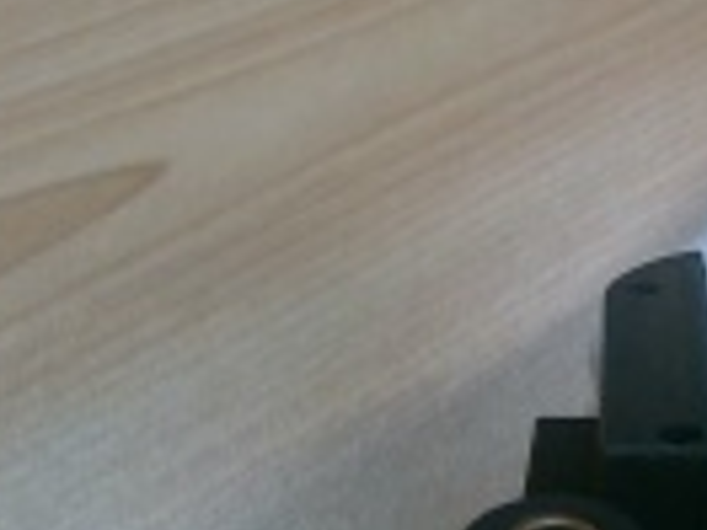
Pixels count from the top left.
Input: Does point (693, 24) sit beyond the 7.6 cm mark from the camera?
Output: yes
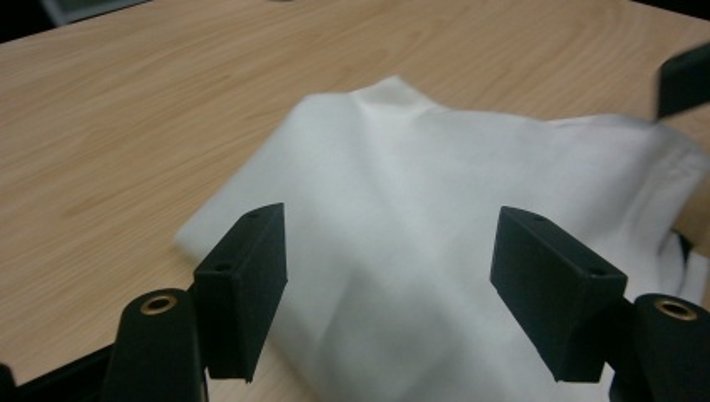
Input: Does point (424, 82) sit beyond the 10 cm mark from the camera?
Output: yes
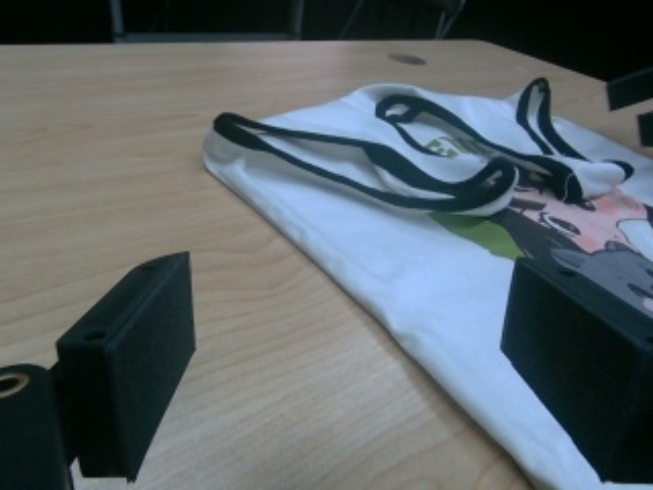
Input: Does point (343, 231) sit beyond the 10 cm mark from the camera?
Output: yes
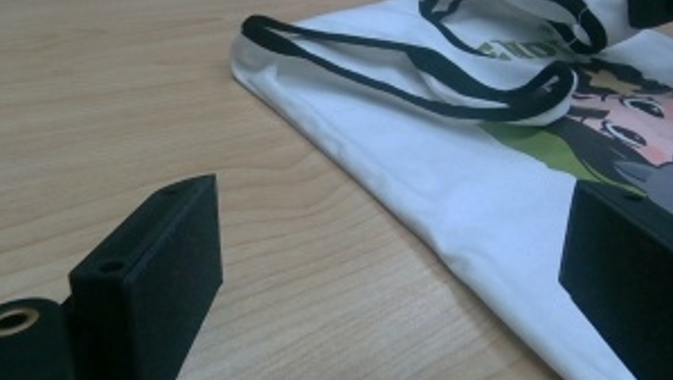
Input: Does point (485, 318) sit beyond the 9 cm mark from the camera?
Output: yes
